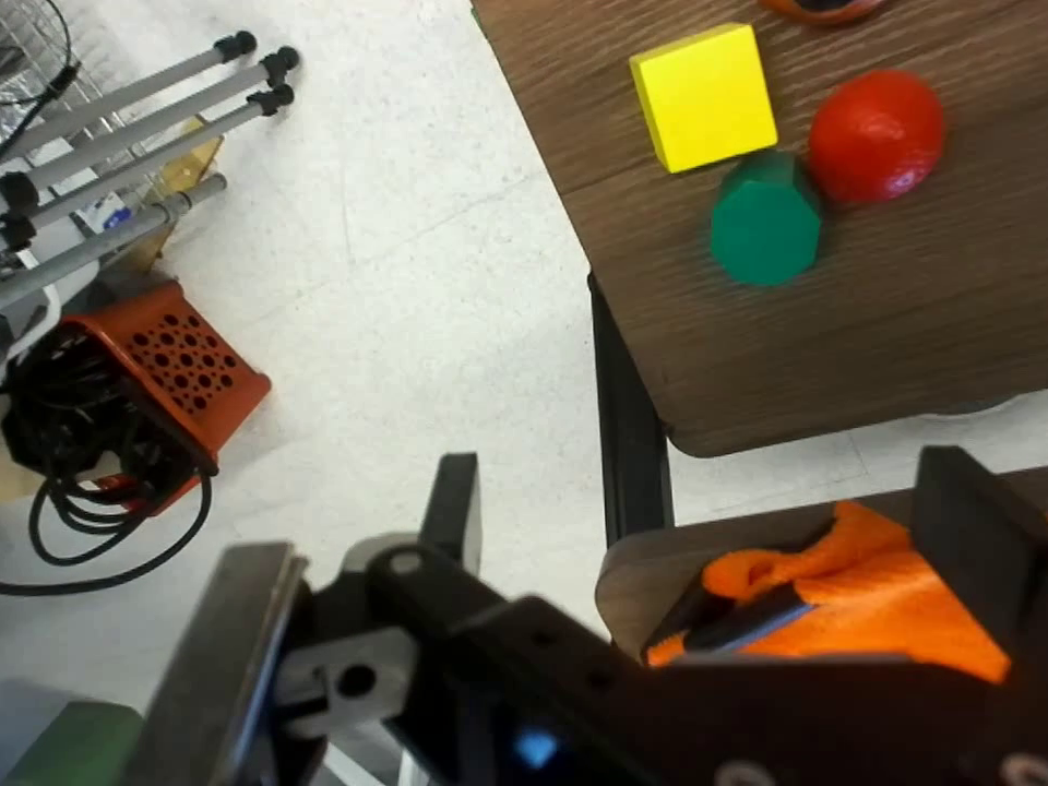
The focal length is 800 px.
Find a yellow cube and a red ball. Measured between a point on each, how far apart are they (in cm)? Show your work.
Yellow cube: pixel (700, 78), depth ~ 27.2 cm
Red ball: pixel (879, 121), depth ~ 25.6 cm
Difference in the image plane ~ 5.8 cm
Depth difference = 27.2 - 25.6 = 1.6 cm
Straight-line distance = sqrt(difference in the image plane**2 + depth difference**2) = sqrt(5.8**2 + 1.6**2) = 6.0 cm
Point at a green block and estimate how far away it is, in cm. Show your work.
Pixel: (767, 219)
Edge pixels: (756, 285), (778, 150)
Span in the image = sqrt((778 - 756)**2 + (285 - 150)**2) = 137 px
Physical span ~ 5.2 cm
Depth = focal length * physical span / span in the image = 800 * 5.2 / 137 = 30.4 cm
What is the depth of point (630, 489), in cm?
34.3
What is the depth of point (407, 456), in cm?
137.0
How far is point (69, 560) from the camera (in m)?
1.229
